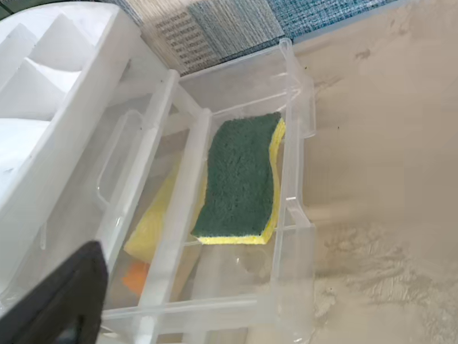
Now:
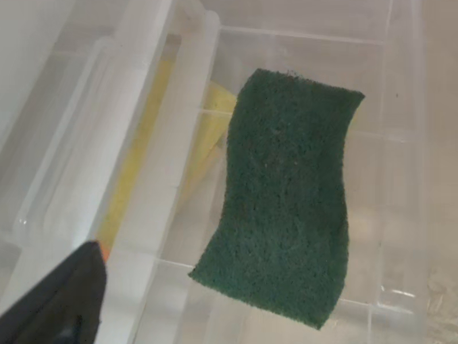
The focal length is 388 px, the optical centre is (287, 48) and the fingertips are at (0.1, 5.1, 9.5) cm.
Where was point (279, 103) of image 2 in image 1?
[235, 133]
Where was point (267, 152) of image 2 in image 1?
[228, 158]
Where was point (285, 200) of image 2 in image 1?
[238, 177]
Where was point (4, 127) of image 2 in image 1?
[81, 146]
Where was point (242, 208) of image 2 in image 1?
[216, 189]
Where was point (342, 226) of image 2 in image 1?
[268, 179]
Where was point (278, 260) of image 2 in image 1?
[235, 207]
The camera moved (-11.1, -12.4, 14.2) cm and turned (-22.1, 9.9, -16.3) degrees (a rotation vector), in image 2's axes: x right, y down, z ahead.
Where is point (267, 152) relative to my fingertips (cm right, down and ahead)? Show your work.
Same point in image 1: (228, 158)
Lens distortion: small
Corrected for the turn = (228, 158) rotated by (22.1, -9.9, 16.3) degrees = (151, -23)
Parallax in y = -23 - 152 = -175 px
Pixels from centre = -23 - 48 = -71 px
Depth = (focal length · move down - pixels from centre · move ahead) / parallax = (388 · (-12.4) - (-71) · 14.2) / (-175) = (-4811.2 - (-1008.2)) / (-175) = -3803 / (-175) = 21.7 cm
Right of the camera ≈ -1.1 cm
Down from the camera ≈ 5.4 cm
Offset = (right, down, depth) - fingertips = (-1.1, 5.4, 21.7) - (0.1, 5.1, 9.5) = (-1.2, 0.3, 12.2) cm
Would closing now pinch that exact spot? no
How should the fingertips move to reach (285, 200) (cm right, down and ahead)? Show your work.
Same point in image 1: (238, 177)
Lens distortion: small
Corrected for the turn = (238, 177) rotated by (22.1, -9.9, 16.3) degrees = (158, -2)
Parallax in y = -2 - 200 = -202 px
Pixels from centre = -2 - 48 = -50 px
Depth = (focal length · move down - pixels from centre · move ahead) / parallax = (388 · (-12.4) - (-50) · 14.2) / (-202) = (-4811.2 - (-710)) / (-202) = -4101.2 / (-202) = 20.3 cm
Right of the camera ≈ -0.1 cm
Down from the camera ≈ 7.4 cm
Offset = (right, down, depth) - fingertips = (-0.1, 7.4, 20.3) - (0.1, 5.1, 9.5) = (-0.2, 2.3, 10.8) cm
Would closing now pinch that exact spot? no
